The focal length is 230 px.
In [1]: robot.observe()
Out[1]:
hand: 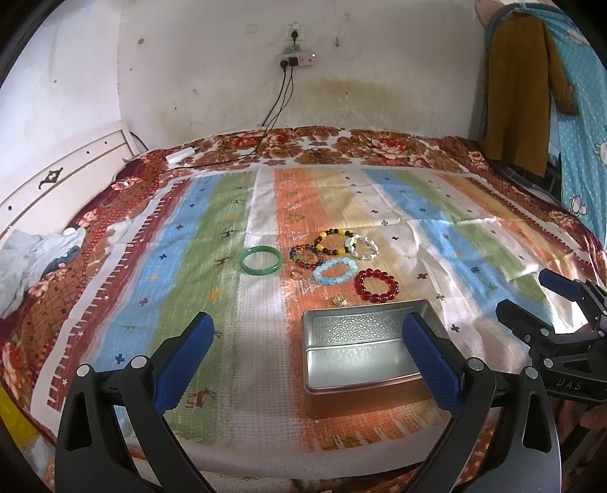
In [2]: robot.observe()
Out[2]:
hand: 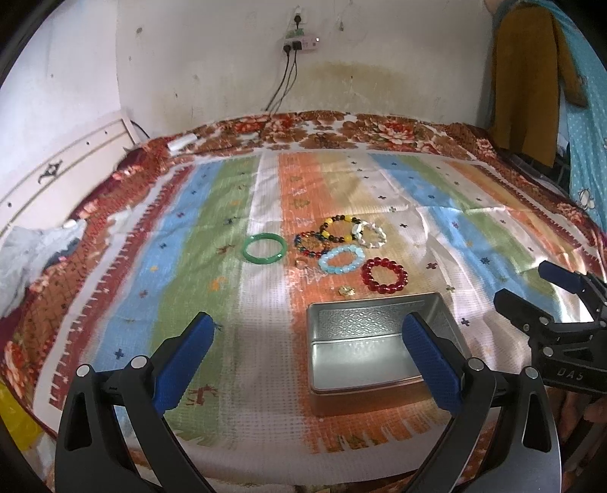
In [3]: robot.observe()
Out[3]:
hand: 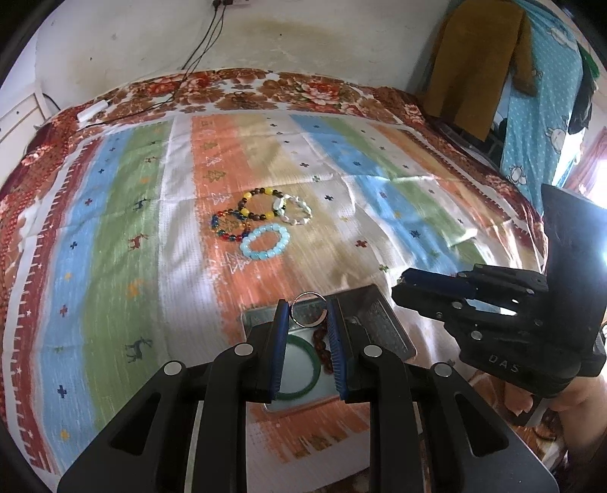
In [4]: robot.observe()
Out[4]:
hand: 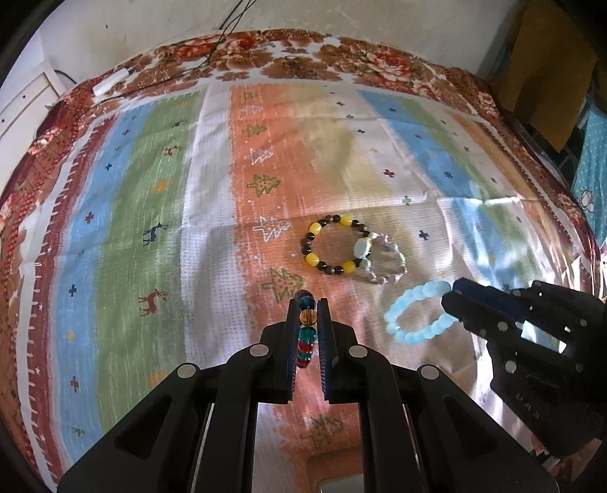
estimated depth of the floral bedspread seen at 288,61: 0.537m
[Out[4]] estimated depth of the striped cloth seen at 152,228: 0.238m
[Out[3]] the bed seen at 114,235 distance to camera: 0.271m
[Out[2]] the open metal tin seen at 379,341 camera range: 0.249m
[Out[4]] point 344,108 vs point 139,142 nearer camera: point 139,142
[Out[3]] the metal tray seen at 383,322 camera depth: 0.215m
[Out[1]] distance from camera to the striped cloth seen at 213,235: 0.461m
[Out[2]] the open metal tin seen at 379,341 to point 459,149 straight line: 1.134m
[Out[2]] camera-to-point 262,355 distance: 0.238m
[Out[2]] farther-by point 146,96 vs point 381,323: 0.565m
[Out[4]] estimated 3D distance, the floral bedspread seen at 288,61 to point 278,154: 0.481m
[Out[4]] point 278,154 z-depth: 0.328m
